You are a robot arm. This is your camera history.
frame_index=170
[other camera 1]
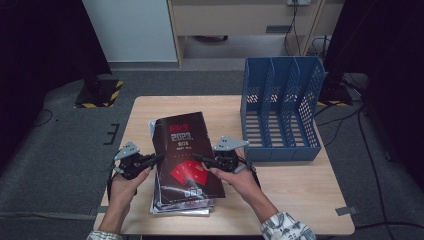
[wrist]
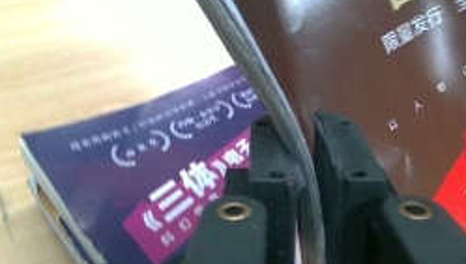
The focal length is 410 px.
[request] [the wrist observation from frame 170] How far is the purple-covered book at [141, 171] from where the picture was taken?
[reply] The depth is 7.4 inches.
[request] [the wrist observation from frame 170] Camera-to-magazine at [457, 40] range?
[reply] 5.4 inches from the camera.
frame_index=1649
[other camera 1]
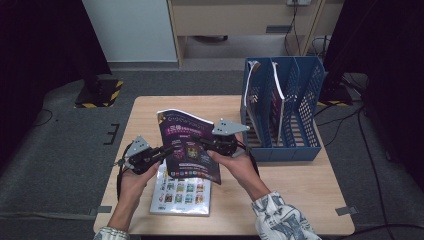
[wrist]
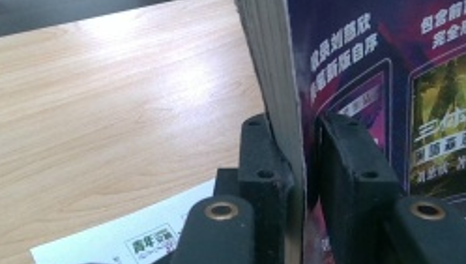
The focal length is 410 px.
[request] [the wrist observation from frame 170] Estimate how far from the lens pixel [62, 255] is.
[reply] Roughly 7.5 inches.
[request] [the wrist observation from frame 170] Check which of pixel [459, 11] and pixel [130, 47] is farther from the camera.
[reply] Pixel [130, 47] is more distant.
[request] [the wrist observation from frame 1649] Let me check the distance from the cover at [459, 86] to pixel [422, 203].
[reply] It's about 3.3 inches.
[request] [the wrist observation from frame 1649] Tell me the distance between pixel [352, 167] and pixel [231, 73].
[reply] Close to 12.1 inches.
